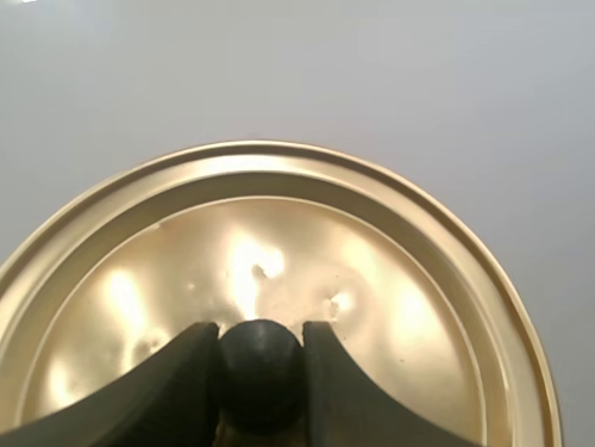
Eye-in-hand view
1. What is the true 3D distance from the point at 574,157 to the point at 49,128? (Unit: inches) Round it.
18in
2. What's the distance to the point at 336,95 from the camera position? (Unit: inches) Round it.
16in
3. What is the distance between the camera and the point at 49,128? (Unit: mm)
408mm
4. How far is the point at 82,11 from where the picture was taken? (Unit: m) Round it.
0.44m
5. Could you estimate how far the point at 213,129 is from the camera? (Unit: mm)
402mm
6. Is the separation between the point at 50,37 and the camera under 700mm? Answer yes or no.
yes
